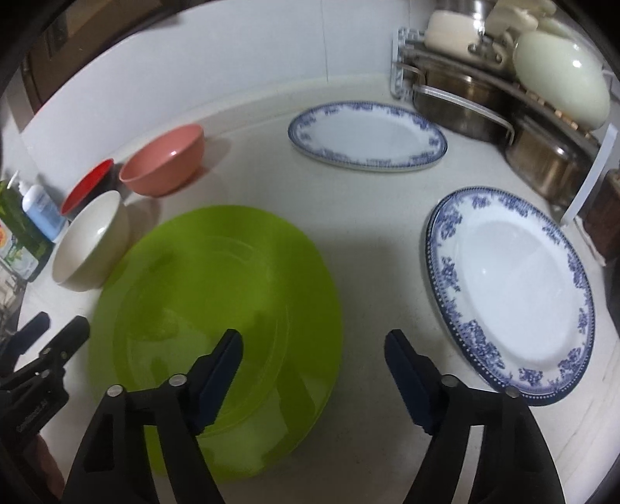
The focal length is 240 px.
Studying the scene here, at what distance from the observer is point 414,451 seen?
0.100 metres

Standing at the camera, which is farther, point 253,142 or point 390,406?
point 253,142

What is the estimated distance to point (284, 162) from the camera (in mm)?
256

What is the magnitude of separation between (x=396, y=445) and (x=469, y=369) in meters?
0.067

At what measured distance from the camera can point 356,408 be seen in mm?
120

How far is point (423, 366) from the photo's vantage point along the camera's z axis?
0.076 meters

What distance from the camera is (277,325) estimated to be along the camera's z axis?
0.472 feet

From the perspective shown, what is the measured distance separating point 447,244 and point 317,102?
339 millimetres

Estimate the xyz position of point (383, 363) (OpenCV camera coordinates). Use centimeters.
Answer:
(4.3, 5.9, 13.3)

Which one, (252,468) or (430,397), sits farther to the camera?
(252,468)

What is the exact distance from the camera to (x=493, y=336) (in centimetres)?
12.9

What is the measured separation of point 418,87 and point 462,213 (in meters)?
0.207

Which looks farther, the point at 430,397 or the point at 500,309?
the point at 500,309

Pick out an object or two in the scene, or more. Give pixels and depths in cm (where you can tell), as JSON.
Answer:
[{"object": "red bowl", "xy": [87, 186]}, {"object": "large lime-green plate", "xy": [217, 310], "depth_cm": 15.8}, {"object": "cream bowl", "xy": [90, 244]}, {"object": "cream kettle", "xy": [561, 73]}, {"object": "pink bowl", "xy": [165, 161]}]

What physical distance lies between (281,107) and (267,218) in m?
0.278

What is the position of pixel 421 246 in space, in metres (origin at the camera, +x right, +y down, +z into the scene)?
(0.087, -0.016, 0.177)

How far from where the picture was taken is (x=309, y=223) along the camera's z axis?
0.199 metres

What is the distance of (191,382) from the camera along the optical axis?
6.8 cm
